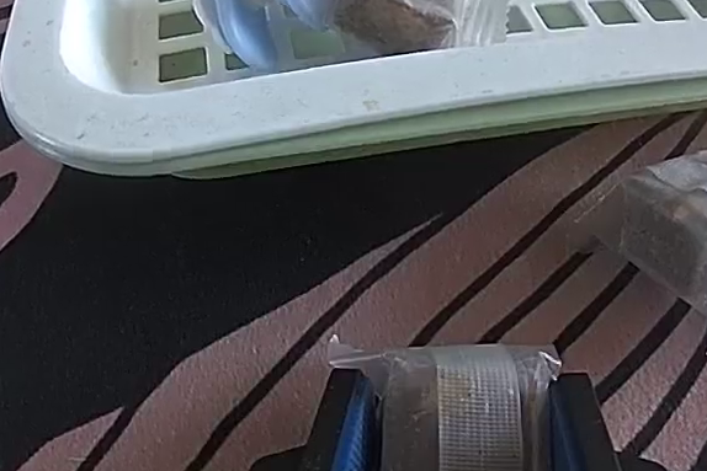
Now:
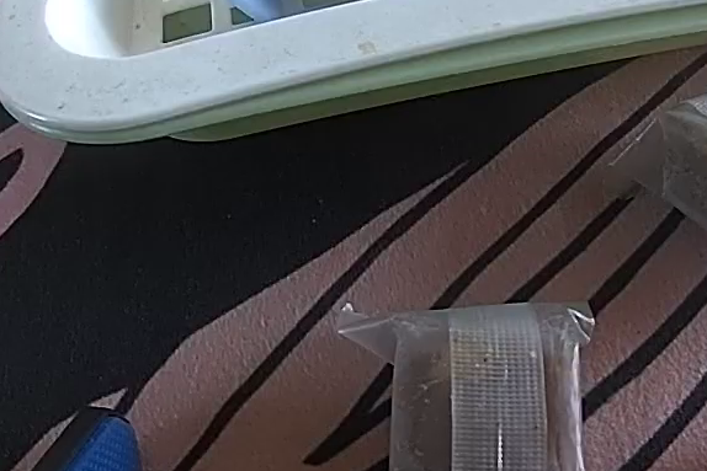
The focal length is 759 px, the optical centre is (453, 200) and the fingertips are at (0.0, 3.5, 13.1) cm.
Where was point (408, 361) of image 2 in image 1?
[399, 394]
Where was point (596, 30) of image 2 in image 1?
[573, 100]
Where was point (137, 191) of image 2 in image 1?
[132, 220]
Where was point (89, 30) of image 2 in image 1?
[94, 63]
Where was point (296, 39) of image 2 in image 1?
[307, 92]
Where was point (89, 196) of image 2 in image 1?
[84, 222]
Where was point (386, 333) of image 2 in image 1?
[378, 368]
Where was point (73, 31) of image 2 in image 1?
[83, 63]
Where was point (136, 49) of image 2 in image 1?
[139, 86]
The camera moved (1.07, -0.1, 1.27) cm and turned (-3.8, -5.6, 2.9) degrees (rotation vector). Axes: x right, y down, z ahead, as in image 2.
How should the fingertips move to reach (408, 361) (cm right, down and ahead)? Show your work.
Same point in image 1: (399, 394)
Lens distortion: small
With the camera's turn undone = (399, 394) rotated by (3.8, 5.6, -2.9) degrees = (482, 341)
Parallax in x = 482 - 408 = 74 px
Pixels from centre = 482 - 453 = 29 px
Depth = (focal length · move right - pixels from centre · move ahead) / parallax = (759 · 1.07 - 29 · 1.27) / 74 = (812.13 - 36.83) / 74 = 775.3 / 74 = 10.5 cm
Right of the camera = (x - centre x) · depth / focal length = (408 - 453) · 10.5 / 759 = -0.6 cm
Down from the camera = (y - centre y) · depth / focal length = (361 - 200) · 10.5 / 759 = 2.2 cm
From the fingertips = (right, down, depth) - fingertips = (-0.6, 2.2, 10.5) - (0.0, 3.5, 13.1) = (-0.6, -1.3, -2.6) cm
Between the fingers? no
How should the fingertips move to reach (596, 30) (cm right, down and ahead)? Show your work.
Same point in image 1: (573, 100)
Lens distortion: small
With the camera's turn undone = (573, 100) rotated by (3.8, 5.6, -2.9) degrees = (646, 38)
Parallax in x = 646 - 596 = 50 px
Pixels from centre = 646 - 453 = 193 px
Depth = (focal length · move right - pixels from centre · move ahead) / parallax = (759 · 1.07 - 193 · 1.27) / 50 = (812.13 - 245.11) / 50 = 567.02 / 50 = 11.3 cm
Right of the camera = (x - centre x) · depth / focal length = (596 - 453) · 11.3 / 759 = 2.1 cm
Down from the camera = (y - centre y) · depth / focal length = (30 - 200) · 11.3 / 759 = -2.5 cm
From the fingertips = (right, down, depth) - fingertips = (2.1, -2.5, 11.3) - (0.0, 3.5, 13.1) = (2.1, -6.0, -1.8) cm
Between the fingers? no
